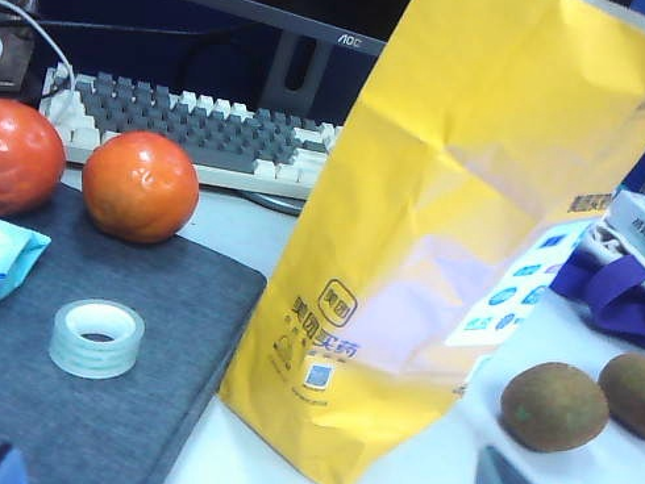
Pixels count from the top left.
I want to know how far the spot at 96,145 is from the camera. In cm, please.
Approximately 51.8 centimeters.

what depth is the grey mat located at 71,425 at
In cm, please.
Approximately 28.7 centimeters.

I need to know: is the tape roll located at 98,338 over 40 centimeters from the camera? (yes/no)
No.

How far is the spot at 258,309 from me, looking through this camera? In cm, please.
Approximately 33.0 centimeters.

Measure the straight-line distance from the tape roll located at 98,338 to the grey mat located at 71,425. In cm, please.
Approximately 5.7 centimeters.

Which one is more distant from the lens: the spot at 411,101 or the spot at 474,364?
The spot at 474,364.

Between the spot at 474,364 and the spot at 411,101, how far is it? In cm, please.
Approximately 14.9 centimeters.

